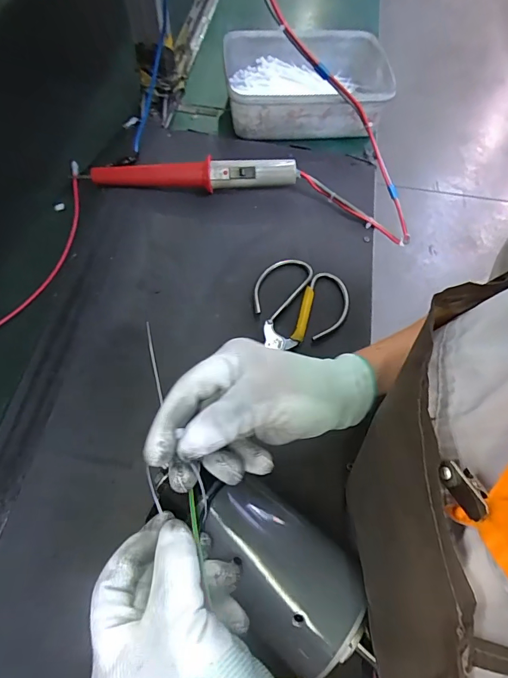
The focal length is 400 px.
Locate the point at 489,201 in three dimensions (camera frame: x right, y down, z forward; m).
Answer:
(0.904, -0.529, 1.534)

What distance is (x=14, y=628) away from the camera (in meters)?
0.30

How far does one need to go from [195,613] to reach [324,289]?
33.0 centimetres

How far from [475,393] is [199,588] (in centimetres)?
18.0

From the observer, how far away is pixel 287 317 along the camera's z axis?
0.43m

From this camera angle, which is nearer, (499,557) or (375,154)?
(499,557)

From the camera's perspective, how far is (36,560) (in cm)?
32.2

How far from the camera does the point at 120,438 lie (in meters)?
0.36

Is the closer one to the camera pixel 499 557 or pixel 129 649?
pixel 499 557

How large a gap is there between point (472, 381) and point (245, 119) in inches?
18.45

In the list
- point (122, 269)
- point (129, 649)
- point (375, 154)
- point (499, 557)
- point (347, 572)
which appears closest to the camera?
point (499, 557)

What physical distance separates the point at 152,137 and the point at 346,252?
1.051 ft

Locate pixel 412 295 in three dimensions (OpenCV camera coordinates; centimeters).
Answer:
(55.4, -15.3, 139.6)

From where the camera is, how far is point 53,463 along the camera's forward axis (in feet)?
1.16

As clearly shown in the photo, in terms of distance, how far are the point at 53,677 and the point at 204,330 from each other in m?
0.30

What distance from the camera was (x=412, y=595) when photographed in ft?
0.60

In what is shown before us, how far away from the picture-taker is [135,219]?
0.49 metres

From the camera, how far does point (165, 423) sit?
244mm

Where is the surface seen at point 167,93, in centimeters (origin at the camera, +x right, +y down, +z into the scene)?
(-12.3, -34.8, 56.7)

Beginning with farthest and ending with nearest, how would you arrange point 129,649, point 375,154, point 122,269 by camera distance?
point 375,154 > point 122,269 > point 129,649

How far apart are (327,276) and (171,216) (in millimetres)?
207

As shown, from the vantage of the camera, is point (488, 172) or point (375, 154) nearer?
point (375, 154)

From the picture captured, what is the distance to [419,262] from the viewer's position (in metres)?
1.39
